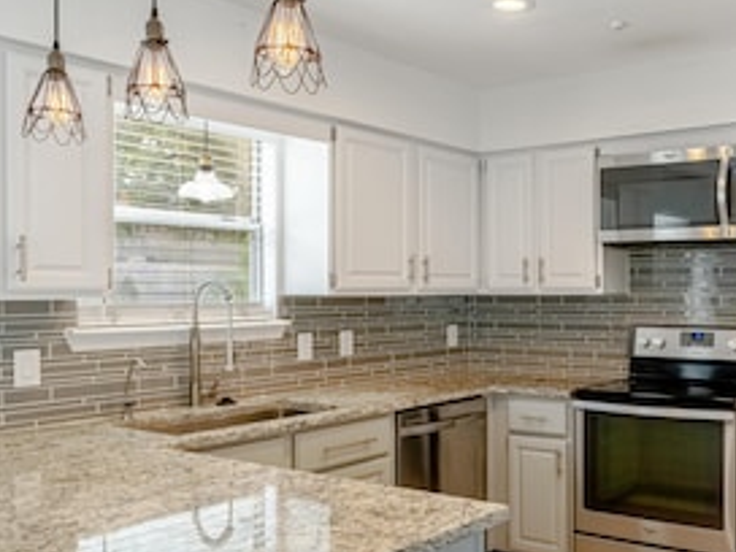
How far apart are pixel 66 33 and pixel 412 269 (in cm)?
180

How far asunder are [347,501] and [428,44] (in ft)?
7.78

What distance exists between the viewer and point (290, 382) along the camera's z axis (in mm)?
3741

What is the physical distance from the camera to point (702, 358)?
367 cm

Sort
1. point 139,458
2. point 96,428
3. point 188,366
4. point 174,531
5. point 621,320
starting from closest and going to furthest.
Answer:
point 174,531, point 139,458, point 96,428, point 188,366, point 621,320

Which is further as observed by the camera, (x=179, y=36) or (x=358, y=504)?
(x=179, y=36)

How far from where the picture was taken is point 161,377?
3.32 m

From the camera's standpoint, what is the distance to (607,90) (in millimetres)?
3774

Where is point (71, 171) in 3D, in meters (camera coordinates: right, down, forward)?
(-0.87, -0.32, 2.79)

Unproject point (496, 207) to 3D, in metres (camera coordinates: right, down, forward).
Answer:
(0.70, -0.37, 4.26)

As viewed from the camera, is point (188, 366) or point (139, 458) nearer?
point (139, 458)

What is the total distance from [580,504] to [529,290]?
44.2 inches

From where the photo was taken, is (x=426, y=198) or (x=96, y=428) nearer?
(x=96, y=428)

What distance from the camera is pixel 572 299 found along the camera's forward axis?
13.9 ft

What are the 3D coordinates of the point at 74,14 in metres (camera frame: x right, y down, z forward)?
(-0.86, -0.80, 2.77)

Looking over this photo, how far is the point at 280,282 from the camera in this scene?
377 centimetres

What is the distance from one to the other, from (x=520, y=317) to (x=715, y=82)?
1715mm

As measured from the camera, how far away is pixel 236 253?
146 inches

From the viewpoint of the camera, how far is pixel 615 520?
11.2ft

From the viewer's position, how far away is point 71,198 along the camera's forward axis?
2.79m

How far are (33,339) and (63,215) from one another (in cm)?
49

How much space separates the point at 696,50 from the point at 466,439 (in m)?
2.06

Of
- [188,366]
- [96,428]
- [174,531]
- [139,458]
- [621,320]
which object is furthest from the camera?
[621,320]
